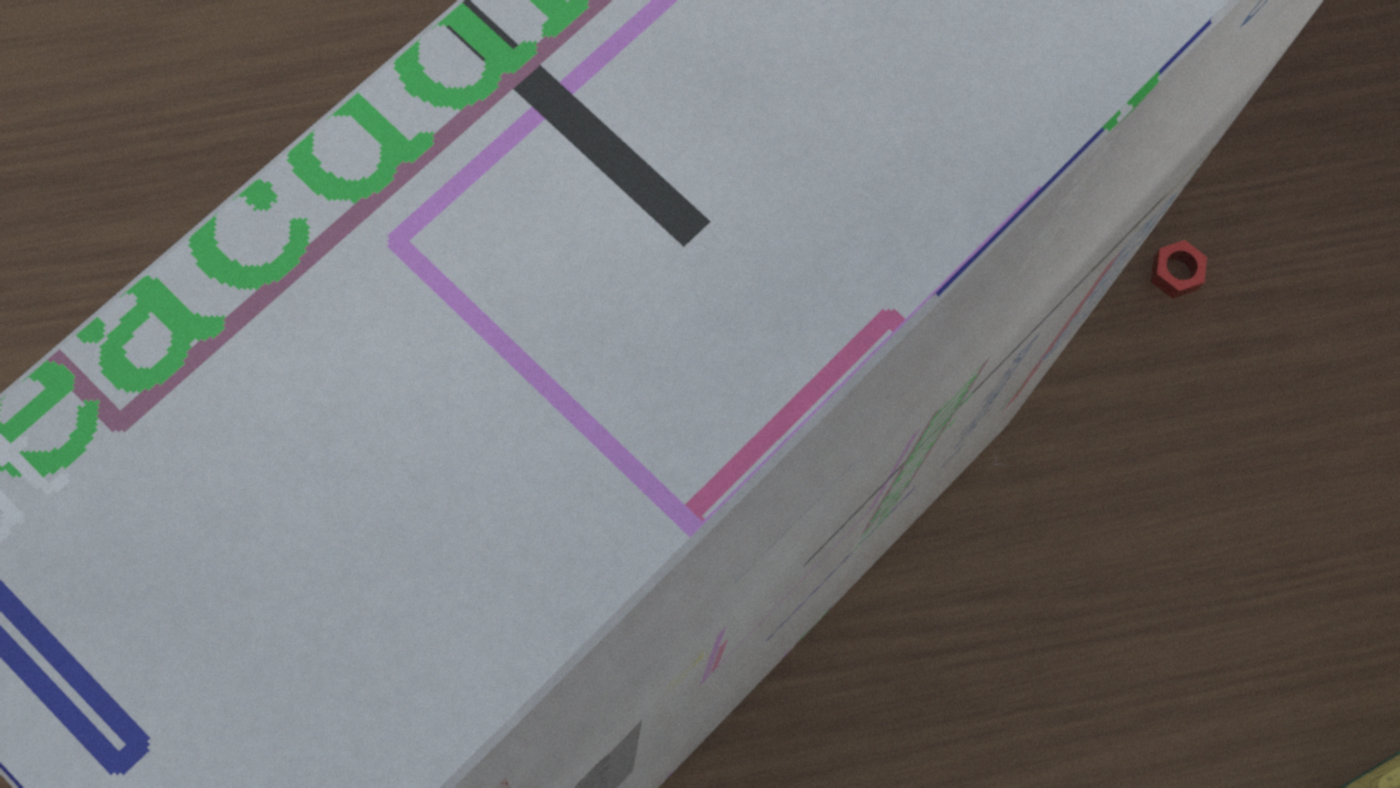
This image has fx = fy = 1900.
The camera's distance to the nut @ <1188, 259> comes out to 51.3 centimetres.
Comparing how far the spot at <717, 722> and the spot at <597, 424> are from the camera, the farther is the spot at <717, 722>.
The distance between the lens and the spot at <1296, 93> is 53.4 centimetres.
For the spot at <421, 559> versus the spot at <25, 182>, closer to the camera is the spot at <421, 559>.
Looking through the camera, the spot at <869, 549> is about 42.0 centimetres away.
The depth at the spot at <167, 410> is 17.8 centimetres.
